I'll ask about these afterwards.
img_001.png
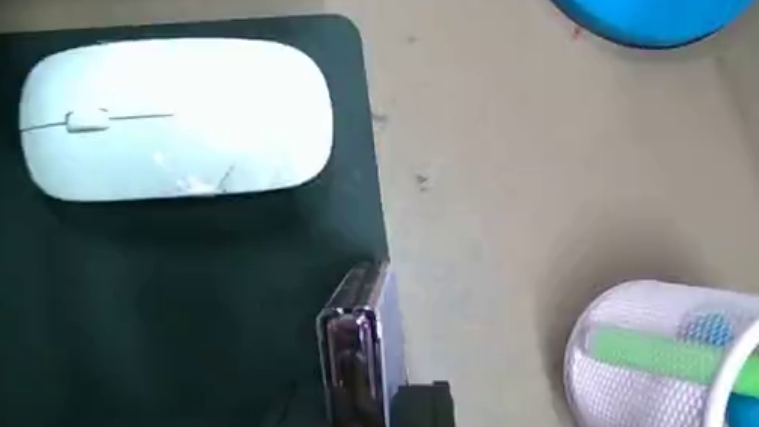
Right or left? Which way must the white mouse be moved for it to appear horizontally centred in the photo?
right
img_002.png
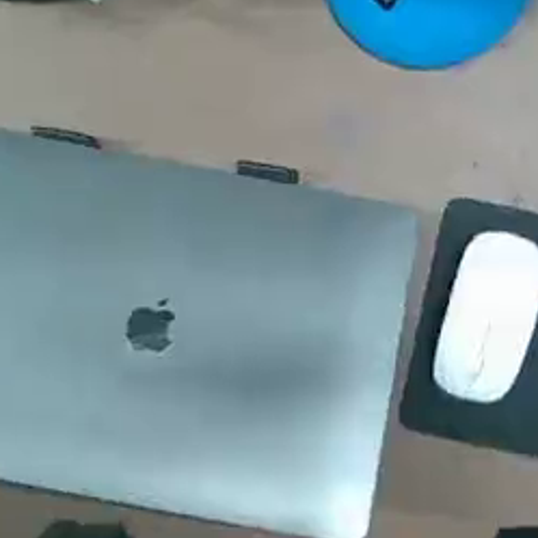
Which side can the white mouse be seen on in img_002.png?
right
